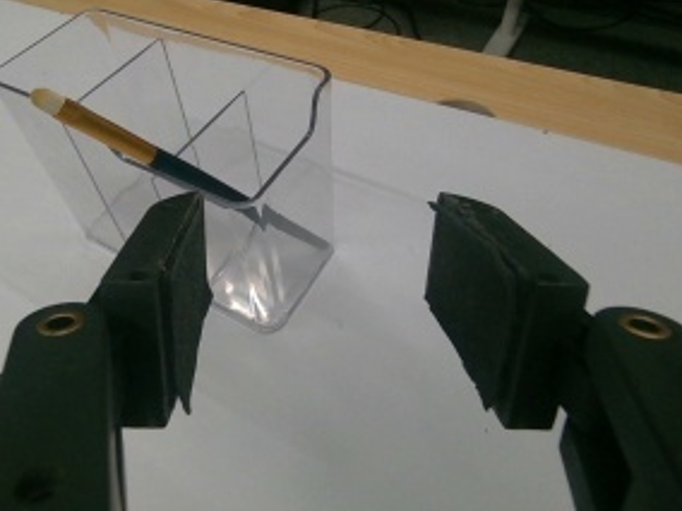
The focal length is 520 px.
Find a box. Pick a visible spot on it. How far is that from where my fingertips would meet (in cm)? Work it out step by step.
Where the fingertips would meet: at (319, 253), depth ≈ 11.2 cm
Box: at (224, 101), depth ≈ 23.2 cm
Forward = object depth − fingertip depth = 23.2 − 11.2 = 12.0 cm
Right of the fingertips ≈ -3.2 cm
Down from the fingertips ≈ -6.0 cm
Distance = √(forward² + right² + down²) = √(12.0² + (-3.2)² + (-6.0)²) = 13.8 cm
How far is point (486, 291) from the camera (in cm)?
8.2
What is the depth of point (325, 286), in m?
0.25
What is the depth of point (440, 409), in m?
0.21
